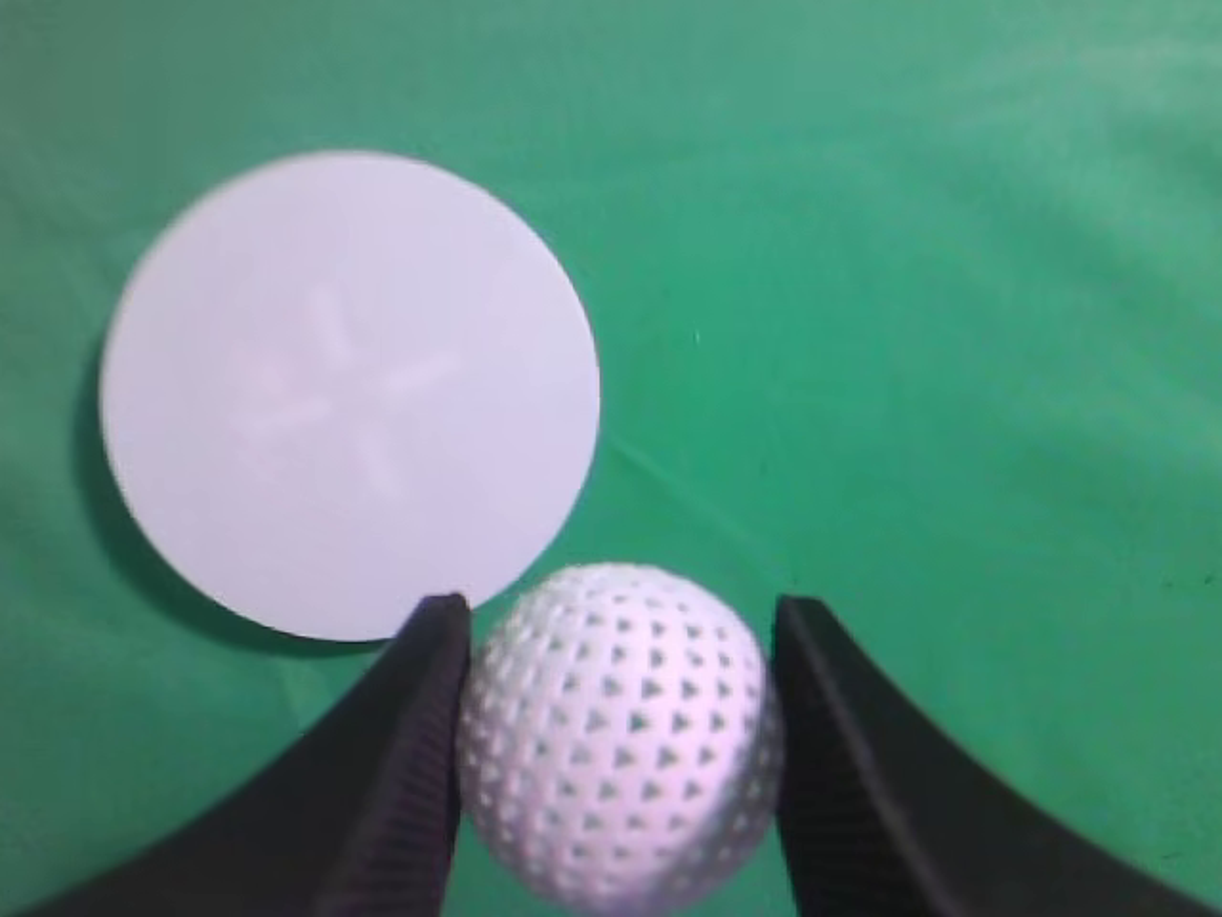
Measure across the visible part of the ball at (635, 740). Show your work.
Physical size: about 3.4 cm
Edges: (463, 740), (778, 740)
Size in the image = 778 - 463 = 315 px
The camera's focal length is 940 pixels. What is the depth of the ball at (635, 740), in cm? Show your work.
Distance from the camera = focal length * physical size / size in the image = 940 * 3.4 / 315 = 10.1 cm
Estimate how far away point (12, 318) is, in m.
0.273
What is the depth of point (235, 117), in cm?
26.7
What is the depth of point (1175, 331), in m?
0.236
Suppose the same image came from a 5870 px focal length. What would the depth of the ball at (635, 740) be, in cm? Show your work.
Distance from the camera = focal length * physical size / size in the image = 5870 * 3.4 / 315 = 63.4 cm
